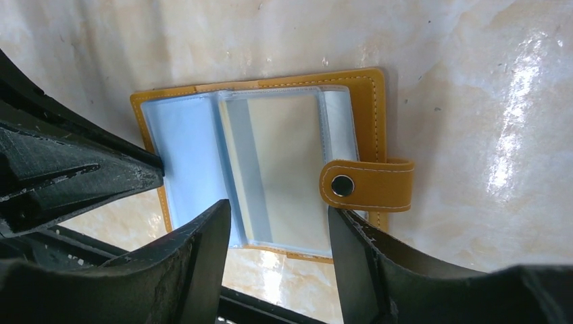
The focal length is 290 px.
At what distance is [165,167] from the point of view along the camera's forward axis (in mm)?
189

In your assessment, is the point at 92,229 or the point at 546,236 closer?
the point at 546,236

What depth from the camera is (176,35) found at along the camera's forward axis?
0.16 meters

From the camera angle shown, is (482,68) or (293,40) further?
(293,40)

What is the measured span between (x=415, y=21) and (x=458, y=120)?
0.04 m

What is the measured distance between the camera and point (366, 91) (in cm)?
12.8

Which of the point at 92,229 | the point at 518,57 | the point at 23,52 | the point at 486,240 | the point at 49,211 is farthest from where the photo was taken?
the point at 92,229

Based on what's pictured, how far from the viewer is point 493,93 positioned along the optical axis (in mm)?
109

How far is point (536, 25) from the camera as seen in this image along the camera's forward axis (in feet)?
0.32

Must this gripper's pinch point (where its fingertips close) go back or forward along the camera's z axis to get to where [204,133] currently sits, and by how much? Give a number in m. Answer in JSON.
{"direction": "forward", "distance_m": 0.019}

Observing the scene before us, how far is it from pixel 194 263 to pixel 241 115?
90mm

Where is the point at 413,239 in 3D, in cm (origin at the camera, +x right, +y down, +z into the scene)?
(6.2, 3.7, 14.3)

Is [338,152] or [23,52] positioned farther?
[23,52]

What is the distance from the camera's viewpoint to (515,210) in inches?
4.71

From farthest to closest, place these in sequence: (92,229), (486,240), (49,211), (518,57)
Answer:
(92,229) > (49,211) > (486,240) > (518,57)

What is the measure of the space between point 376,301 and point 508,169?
0.280 feet

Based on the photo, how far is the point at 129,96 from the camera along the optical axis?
19.3 centimetres

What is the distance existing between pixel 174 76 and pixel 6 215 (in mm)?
115

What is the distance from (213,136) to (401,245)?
117mm

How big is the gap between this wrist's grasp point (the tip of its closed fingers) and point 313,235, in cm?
3.3

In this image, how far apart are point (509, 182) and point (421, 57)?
62mm

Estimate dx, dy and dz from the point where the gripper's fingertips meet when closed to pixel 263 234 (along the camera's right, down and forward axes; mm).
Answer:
(-10, 22, 29)

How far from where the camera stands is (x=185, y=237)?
91 mm

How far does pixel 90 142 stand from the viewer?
16.1cm

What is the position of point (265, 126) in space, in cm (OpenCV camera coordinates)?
(-1.1, -2.0, 15.4)

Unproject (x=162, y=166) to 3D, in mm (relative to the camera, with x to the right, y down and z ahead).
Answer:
(-81, 2, 189)

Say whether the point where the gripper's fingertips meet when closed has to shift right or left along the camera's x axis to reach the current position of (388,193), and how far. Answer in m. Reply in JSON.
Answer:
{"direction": "right", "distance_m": 0.045}
